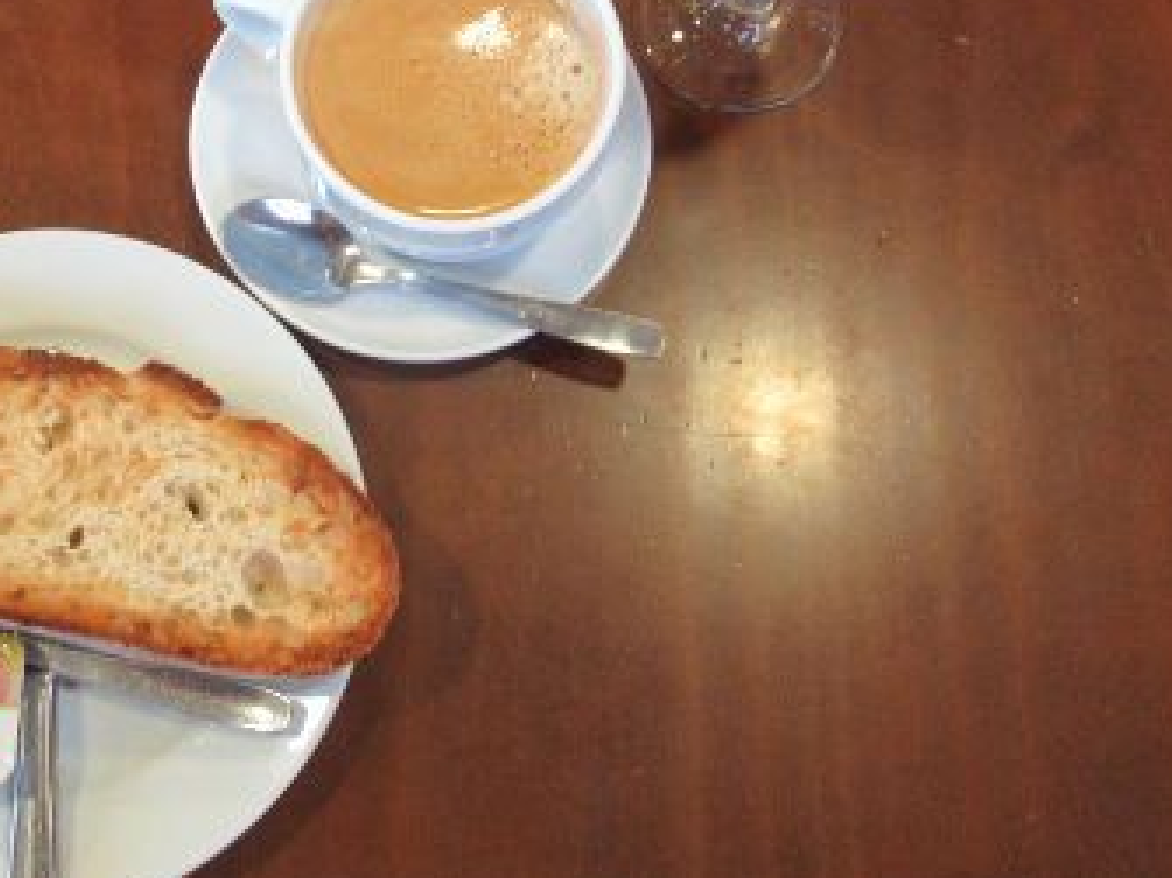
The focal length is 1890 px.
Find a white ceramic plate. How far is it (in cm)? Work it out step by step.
Position in the image: (397, 316)
Edges: (190, 159), (610, 271)
Span in pixels = sqrt((610 - 190)^2 + (271 - 159)^2) = 435 px
True span ≈ 12.4 cm
Distance from the camera = focal length * true span / span in pixels = 1890 * 12.4 / 435 = 53.9 cm
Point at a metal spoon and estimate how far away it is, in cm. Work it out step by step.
Position in the image: (351, 264)
Edges: (225, 229), (662, 344)
Span in pixels = sqrt((662 - 225)^2 + (344 - 229)^2) = 452 px
True span ≈ 12.8 cm
Distance from the camera = focal length * true span / span in pixels = 1890 * 12.8 / 452 = 53.5 cm
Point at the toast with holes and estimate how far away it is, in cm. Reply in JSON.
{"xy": [33, 508], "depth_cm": 51.6}
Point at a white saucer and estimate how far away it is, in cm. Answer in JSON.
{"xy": [106, 736], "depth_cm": 50.3}
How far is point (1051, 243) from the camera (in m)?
0.557
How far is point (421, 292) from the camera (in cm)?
53.3
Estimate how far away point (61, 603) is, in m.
0.508
